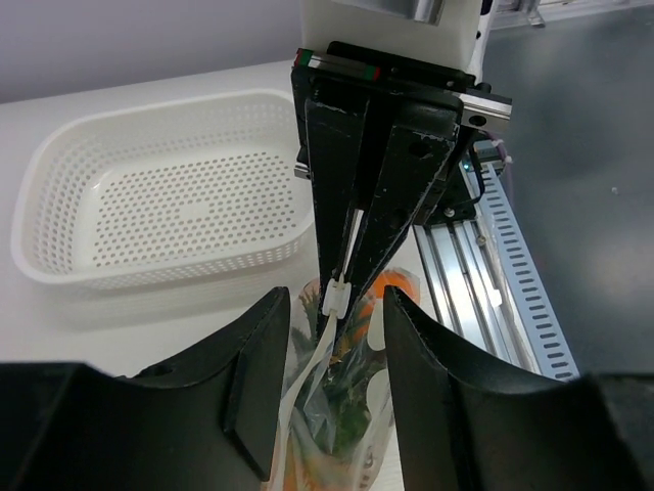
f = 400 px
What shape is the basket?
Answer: It is roughly rectangular with rounded corners.
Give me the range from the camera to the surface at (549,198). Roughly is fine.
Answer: 0.52 metres.
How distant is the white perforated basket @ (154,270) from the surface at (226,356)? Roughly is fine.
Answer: 0.37 metres.
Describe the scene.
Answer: A black robotic gripper is positioned over a clear plastic bag with orange and green colours, with two dark fingers at the bottom of the view. An empty white perforated basket sits on a white surface to the left. A metal rail with slots runs along the right side, beside a grey floor.
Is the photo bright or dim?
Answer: The photo is somewhat dim, with the black gripper parts in the foreground especially dark.
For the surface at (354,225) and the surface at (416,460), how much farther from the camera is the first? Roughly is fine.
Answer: 0.09 metres.
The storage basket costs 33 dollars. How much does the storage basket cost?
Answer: 33 dollars
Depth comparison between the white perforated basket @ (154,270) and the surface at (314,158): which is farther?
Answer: The white perforated basket @ (154,270).
